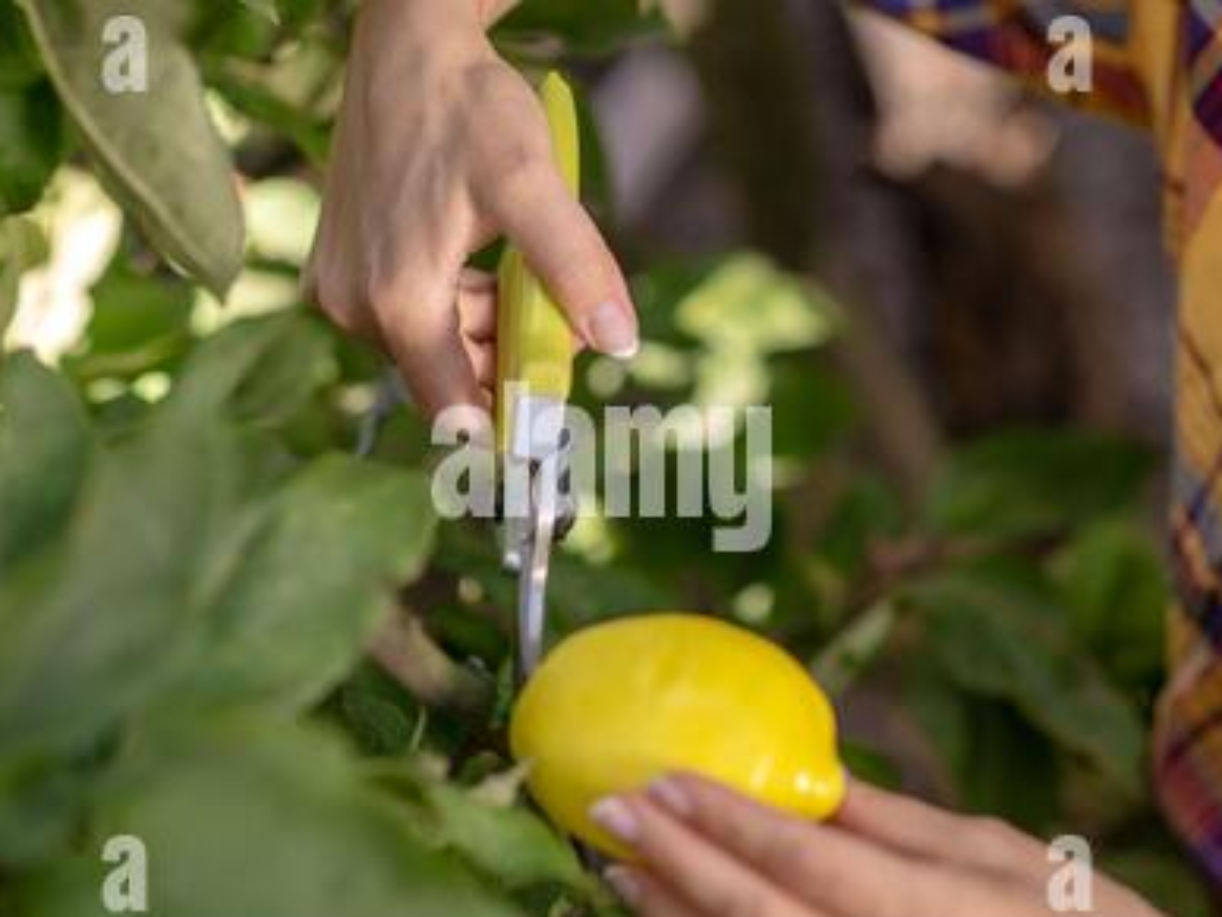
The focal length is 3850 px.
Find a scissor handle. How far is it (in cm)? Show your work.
Location: (527, 294)
Edges: (505, 449), (559, 74)
Apparent size = sqrt((559 - 505)^2 + (449 - 74)^2) = 379 px
True size ≈ 11.0 cm
Distance from the camera = focal length * true size / apparent size = 3850 * 11.0 / 379 = 111.7 cm
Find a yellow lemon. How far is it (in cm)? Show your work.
Location: (672, 720)
Edges: (514, 716), (836, 723)
Apparent size = sqrt((836 - 514)^2 + (723 - 716)^2) = 322 px
True size ≈ 8.5 cm
Distance from the camera = focal length * true size / apparent size = 3850 * 8.5 / 322 = 101.6 cm
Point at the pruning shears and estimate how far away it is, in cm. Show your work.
Location: (533, 408)
Edges: (521, 672), (552, 74)
Apparent size = sqrt((552 - 521)^2 + (672 - 74)^2) = 599 px
True size ≈ 17.2 cm
Distance from the camera = focal length * true size / apparent size = 3850 * 17.2 / 599 = 110.6 cm
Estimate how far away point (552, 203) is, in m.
1.117
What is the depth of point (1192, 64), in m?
1.419
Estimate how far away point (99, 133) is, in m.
1.220
